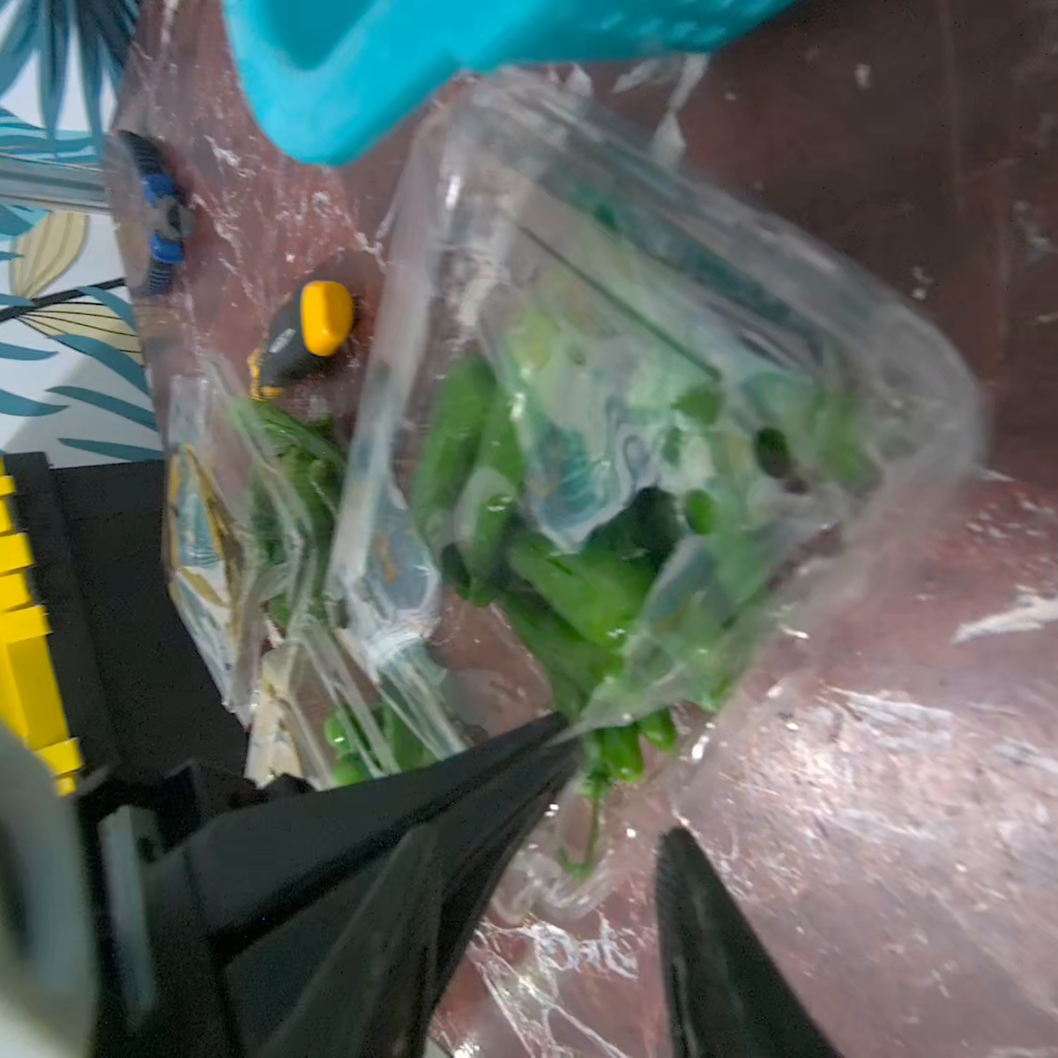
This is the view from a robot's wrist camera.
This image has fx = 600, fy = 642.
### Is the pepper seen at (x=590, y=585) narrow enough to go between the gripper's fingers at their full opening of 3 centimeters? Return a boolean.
true

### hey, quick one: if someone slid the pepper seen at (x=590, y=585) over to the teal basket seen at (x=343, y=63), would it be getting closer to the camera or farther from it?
closer

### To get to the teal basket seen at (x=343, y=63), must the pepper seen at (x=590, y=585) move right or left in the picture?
left

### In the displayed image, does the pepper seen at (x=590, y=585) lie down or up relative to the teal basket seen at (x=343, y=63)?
down

